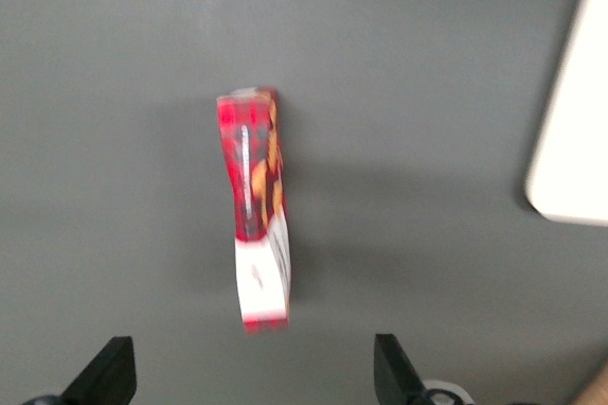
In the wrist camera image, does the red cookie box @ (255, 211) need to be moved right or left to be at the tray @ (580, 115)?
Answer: right
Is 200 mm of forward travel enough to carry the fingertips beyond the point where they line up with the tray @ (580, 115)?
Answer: no
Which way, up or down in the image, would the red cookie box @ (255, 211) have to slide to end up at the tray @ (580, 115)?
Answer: up
